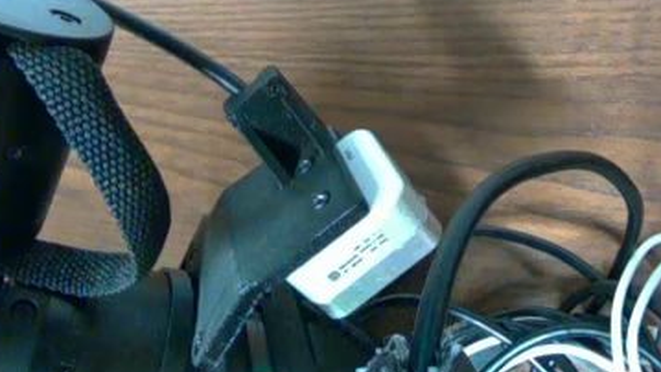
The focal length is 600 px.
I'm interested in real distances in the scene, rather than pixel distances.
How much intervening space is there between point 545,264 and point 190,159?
8.39 inches

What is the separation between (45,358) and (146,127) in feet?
0.784

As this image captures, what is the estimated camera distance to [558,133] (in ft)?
0.812

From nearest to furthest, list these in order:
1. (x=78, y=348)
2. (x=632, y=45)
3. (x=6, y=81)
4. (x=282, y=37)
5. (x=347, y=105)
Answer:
(x=6, y=81) → (x=78, y=348) → (x=632, y=45) → (x=347, y=105) → (x=282, y=37)

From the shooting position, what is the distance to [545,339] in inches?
8.16

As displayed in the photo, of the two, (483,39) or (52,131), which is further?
(483,39)

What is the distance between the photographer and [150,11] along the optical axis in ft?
1.357

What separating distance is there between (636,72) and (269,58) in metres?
0.197

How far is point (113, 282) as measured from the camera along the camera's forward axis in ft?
0.570

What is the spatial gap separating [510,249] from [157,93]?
24.6cm

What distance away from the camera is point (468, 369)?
0.087 metres

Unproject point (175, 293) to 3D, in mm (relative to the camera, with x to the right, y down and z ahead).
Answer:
(-46, 33, 190)

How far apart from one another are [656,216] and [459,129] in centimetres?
9.5

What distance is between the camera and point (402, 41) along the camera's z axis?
303 millimetres

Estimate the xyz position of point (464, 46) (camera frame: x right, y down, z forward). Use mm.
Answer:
(65, -67, 283)

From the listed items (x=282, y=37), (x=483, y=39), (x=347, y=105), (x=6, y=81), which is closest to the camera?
(x=6, y=81)

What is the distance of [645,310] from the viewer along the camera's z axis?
0.694ft

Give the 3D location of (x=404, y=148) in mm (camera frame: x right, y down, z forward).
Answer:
(36, -18, 287)

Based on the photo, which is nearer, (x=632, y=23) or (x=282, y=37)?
(x=632, y=23)

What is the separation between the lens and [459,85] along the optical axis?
0.279 metres

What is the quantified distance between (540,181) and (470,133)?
0.041 meters

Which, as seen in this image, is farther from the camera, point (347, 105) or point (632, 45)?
point (347, 105)

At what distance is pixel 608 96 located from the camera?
24.0 centimetres
